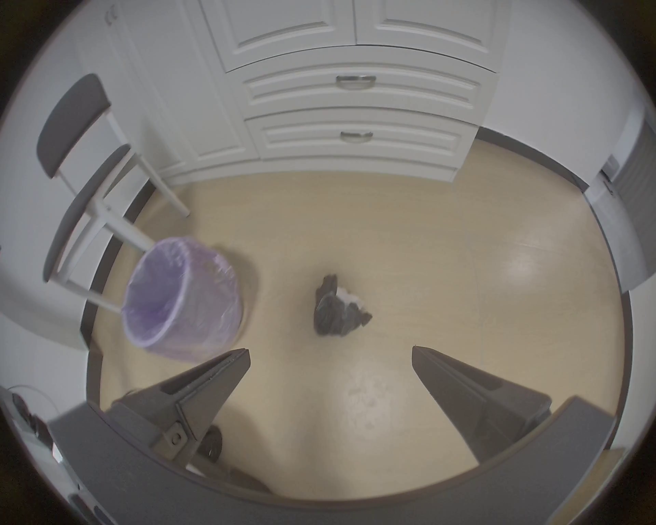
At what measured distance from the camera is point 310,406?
0.35 metres

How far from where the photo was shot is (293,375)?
383 millimetres

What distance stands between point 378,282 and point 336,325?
0.22m

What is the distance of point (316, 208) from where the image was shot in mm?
602

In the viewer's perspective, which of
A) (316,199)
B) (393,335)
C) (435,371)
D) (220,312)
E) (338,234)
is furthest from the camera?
(316,199)

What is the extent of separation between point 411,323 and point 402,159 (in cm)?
55.2

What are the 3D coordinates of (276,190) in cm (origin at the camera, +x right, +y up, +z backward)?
(-21.0, 29.4, -67.5)

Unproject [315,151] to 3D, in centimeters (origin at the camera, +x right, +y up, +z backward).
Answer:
(-4.6, 42.0, -60.5)

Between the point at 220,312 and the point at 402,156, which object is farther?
the point at 402,156

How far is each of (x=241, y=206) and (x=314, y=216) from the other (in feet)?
1.06

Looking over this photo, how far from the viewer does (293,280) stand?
19.43 inches

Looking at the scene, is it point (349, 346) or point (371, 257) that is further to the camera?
point (371, 257)

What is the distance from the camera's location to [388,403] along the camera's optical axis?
33.2 cm

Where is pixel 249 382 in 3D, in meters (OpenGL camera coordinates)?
(-0.202, -0.308, -0.380)

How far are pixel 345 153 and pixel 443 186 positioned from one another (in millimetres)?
407

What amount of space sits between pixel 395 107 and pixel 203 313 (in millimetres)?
706

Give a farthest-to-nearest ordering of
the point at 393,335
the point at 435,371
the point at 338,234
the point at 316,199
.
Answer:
the point at 316,199 → the point at 338,234 → the point at 393,335 → the point at 435,371

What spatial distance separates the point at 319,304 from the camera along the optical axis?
0.31 meters

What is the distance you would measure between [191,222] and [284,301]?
612mm

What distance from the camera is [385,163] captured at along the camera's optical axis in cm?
60.2

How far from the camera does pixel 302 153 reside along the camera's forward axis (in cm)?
62.0

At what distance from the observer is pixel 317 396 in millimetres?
356

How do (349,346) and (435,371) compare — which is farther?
(349,346)
